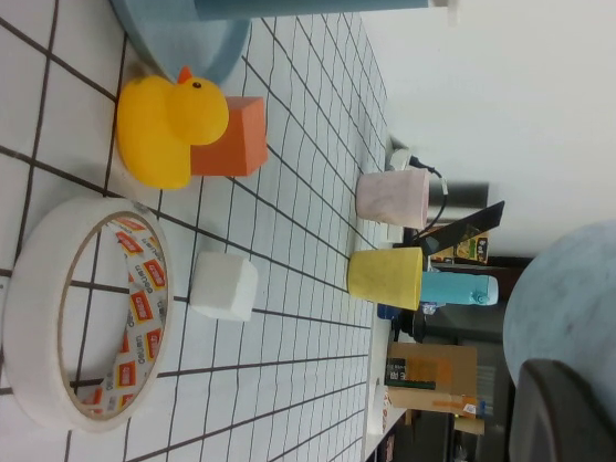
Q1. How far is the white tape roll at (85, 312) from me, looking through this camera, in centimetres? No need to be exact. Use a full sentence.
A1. The distance from the camera to the white tape roll at (85, 312) is 28 centimetres.

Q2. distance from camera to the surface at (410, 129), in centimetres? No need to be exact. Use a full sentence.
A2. The surface at (410, 129) sits 125 centimetres from the camera.

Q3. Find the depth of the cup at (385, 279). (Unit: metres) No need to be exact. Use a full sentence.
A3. Measured from the camera, the cup at (385, 279) is 0.80 metres away.

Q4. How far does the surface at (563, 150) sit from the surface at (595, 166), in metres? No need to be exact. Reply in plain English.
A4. Straight-line distance, the surface at (595, 166) to the surface at (563, 150): 0.12 metres.

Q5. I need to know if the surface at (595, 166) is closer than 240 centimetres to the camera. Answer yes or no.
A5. Yes

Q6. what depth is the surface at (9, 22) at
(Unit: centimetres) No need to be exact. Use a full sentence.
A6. From where the picture was taken, the surface at (9, 22) is about 23 centimetres away.

